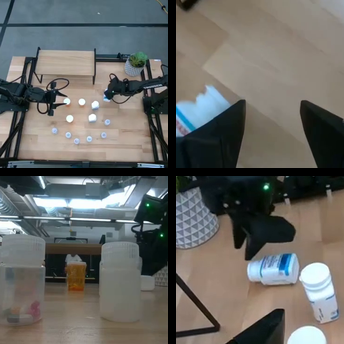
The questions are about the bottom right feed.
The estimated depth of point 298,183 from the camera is 64.9 cm.
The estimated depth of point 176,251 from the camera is 66.4 cm.
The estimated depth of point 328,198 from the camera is 62.5 cm.
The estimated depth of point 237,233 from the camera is 47.3 cm.
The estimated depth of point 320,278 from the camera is 31.5 cm.
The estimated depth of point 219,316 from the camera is 44.9 cm.
